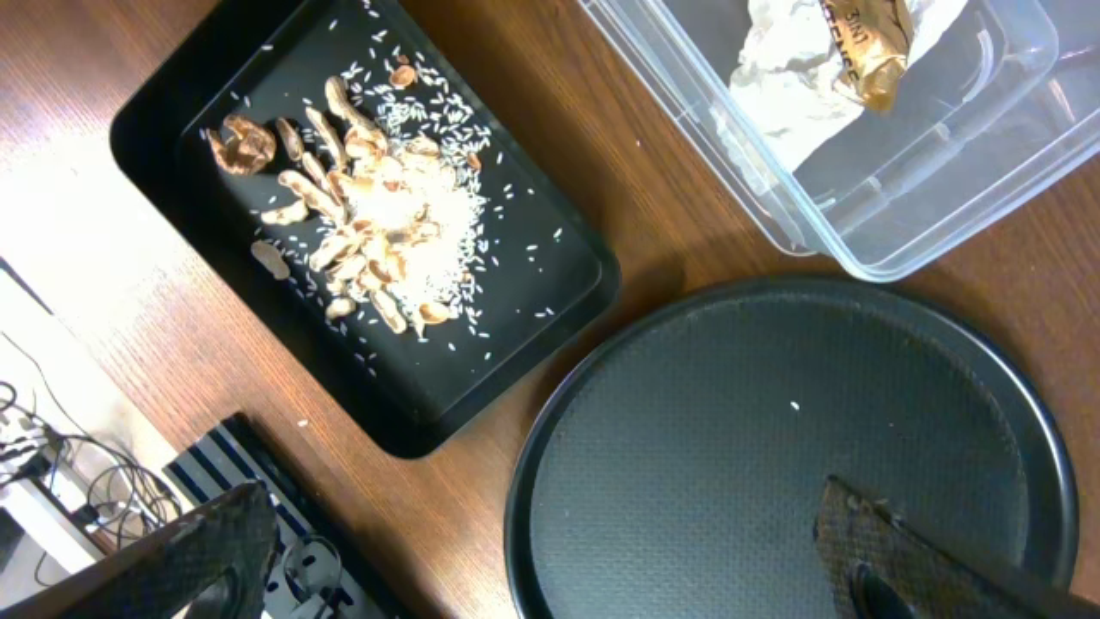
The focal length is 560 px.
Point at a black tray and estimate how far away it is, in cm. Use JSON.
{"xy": [265, 61], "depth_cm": 34.6}
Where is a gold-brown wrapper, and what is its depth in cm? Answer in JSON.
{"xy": [887, 31], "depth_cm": 28.3}
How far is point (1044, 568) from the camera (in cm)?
36.6
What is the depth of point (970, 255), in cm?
34.4
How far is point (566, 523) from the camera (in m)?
0.39
